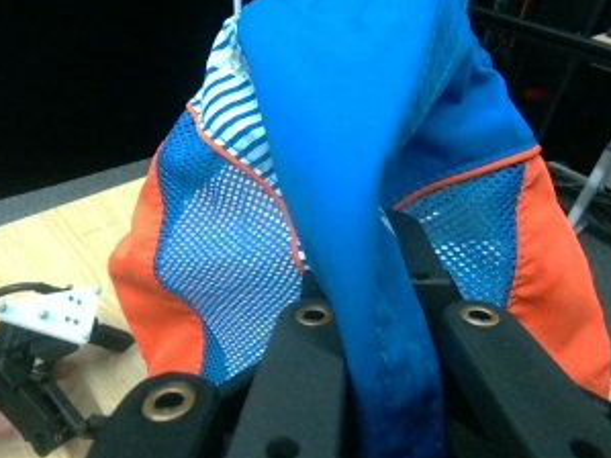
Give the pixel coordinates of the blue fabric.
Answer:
(374,289)

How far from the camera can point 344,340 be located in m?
0.07

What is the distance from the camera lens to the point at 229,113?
128mm

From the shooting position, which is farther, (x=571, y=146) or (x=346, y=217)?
(x=571, y=146)

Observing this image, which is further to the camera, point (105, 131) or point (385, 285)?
point (105, 131)

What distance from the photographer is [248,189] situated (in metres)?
0.13

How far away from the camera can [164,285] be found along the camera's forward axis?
13.5 cm

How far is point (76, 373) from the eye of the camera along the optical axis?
45.0 cm

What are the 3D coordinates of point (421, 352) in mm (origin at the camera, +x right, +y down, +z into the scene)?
(18, 19, 69)

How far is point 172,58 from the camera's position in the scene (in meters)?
1.45

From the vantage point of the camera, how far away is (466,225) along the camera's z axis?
0.12 meters

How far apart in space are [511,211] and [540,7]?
73.58 inches

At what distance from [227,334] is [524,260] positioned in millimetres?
84

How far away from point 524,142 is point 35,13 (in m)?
1.35

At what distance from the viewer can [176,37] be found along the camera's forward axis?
56.09 inches

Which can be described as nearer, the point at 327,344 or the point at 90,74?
the point at 327,344

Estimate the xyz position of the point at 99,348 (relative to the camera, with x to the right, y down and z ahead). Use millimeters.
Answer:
(-215, 125, 474)
